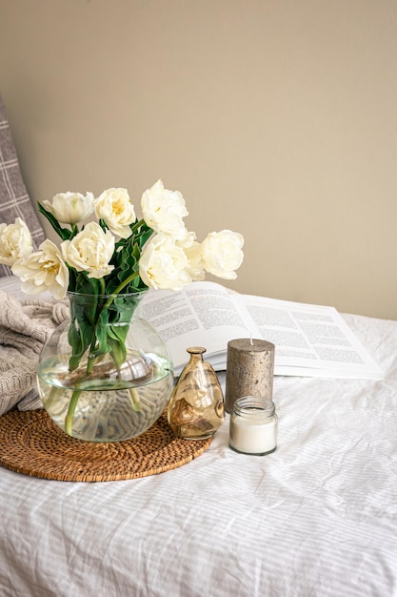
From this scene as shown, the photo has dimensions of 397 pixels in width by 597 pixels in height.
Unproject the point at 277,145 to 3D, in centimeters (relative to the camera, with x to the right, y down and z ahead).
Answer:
(26, -50, 215)

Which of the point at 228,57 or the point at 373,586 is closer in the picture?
the point at 373,586

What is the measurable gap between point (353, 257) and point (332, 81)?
0.56 meters

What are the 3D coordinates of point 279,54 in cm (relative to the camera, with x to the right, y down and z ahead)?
(26, -77, 208)

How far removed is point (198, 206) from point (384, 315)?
2.45 feet

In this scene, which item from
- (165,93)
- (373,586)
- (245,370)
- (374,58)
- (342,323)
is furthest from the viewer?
(165,93)

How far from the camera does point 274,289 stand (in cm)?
231

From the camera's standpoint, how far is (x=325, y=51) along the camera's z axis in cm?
201

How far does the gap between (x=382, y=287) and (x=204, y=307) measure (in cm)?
104

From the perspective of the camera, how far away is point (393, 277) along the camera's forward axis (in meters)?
2.09

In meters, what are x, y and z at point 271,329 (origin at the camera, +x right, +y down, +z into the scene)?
(0.15, 0.06, 1.30)

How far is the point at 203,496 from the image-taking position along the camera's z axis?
0.78 metres

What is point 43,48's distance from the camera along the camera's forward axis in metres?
2.47

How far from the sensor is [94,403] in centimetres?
86

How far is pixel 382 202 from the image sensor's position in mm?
2041

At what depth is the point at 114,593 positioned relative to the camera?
0.71 meters

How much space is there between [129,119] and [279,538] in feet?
6.40

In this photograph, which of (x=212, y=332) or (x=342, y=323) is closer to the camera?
(x=212, y=332)

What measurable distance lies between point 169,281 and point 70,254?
12 centimetres

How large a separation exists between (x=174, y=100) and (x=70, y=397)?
166cm

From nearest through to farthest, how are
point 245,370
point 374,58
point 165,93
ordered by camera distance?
point 245,370, point 374,58, point 165,93

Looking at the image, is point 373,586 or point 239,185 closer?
point 373,586

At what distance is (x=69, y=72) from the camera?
2457 mm
